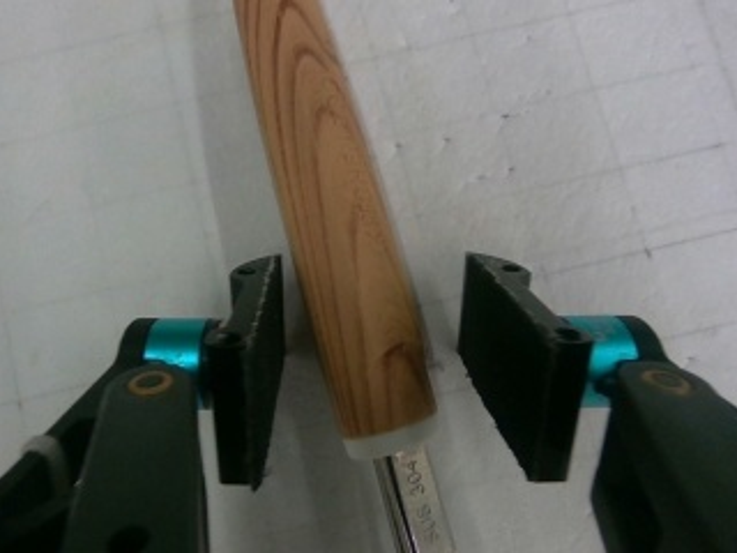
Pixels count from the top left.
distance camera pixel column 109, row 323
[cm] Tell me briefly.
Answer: Seen from the camera, pixel column 109, row 323 lies at a depth of 10.6 cm.
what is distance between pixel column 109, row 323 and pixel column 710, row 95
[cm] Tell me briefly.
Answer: The distance of pixel column 109, row 323 from pixel column 710, row 95 is about 14.7 cm.
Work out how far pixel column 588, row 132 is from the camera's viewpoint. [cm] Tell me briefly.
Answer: Pixel column 588, row 132 lies at roughly 12.0 cm from the camera.
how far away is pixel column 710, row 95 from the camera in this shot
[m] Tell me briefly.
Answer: From where the picture was taken, pixel column 710, row 95 is about 0.123 m away.
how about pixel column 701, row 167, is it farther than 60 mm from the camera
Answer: Yes.
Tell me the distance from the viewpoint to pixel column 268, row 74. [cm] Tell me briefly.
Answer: Pixel column 268, row 74 has a depth from the camera of 9.8 cm.
